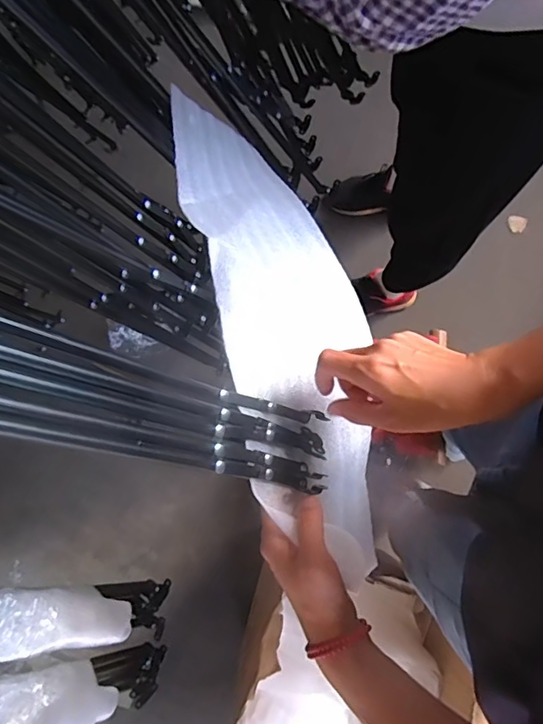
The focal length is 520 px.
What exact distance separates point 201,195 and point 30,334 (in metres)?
0.403

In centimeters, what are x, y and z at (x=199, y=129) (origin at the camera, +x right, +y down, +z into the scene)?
(-7.1, -23.1, 51.8)

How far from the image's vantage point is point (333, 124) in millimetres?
1413

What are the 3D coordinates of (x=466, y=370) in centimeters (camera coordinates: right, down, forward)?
(13.2, 0.6, 34.3)

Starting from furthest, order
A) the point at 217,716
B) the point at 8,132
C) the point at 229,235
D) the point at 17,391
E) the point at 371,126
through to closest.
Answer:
the point at 371,126
the point at 217,716
the point at 17,391
the point at 8,132
the point at 229,235

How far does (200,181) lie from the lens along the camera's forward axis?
0.497m

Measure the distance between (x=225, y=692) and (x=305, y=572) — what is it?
1.038 m

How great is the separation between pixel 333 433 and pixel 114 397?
0.474m

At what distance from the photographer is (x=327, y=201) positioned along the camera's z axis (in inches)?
51.73

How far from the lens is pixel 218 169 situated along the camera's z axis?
20.46 inches

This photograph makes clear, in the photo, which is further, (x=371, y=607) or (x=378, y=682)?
(x=371, y=607)

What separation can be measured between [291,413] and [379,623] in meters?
0.577

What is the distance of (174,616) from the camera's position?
3.775ft

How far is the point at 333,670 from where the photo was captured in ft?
1.125

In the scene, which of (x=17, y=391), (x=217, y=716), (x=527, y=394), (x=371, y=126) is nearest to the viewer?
(x=527, y=394)

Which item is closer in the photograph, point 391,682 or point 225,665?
point 391,682

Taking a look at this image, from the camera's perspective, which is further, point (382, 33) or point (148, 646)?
point (148, 646)

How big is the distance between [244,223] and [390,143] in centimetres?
112.3

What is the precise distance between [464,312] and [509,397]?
47.21 inches

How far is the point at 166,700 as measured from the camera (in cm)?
112.6

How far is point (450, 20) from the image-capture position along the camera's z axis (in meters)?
0.327

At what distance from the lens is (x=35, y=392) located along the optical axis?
2.562 ft

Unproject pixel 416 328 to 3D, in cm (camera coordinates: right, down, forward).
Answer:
(42.1, -9.8, 147.8)
